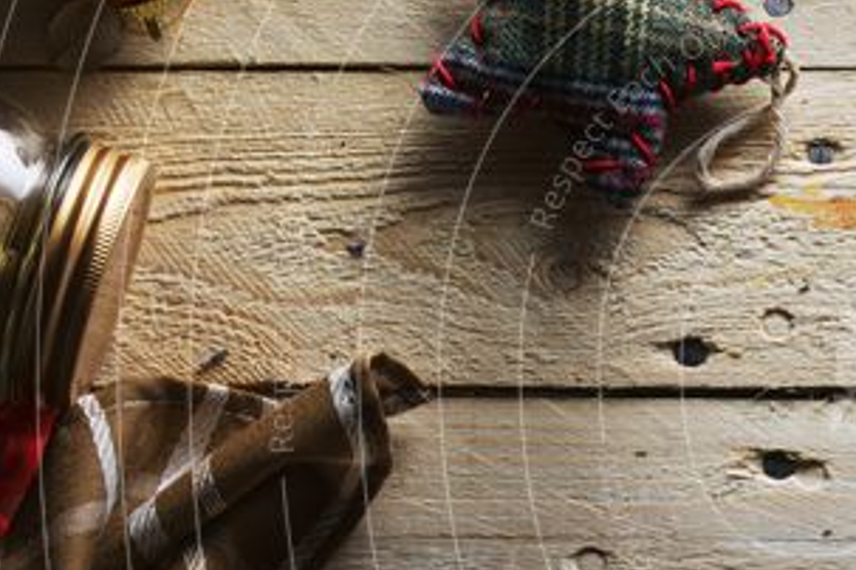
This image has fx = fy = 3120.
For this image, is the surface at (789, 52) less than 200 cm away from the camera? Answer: Yes
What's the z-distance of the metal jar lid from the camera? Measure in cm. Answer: 85
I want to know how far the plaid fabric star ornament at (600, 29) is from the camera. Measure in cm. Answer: 86
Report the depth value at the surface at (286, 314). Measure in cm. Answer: 90
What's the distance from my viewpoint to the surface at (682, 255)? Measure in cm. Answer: 89
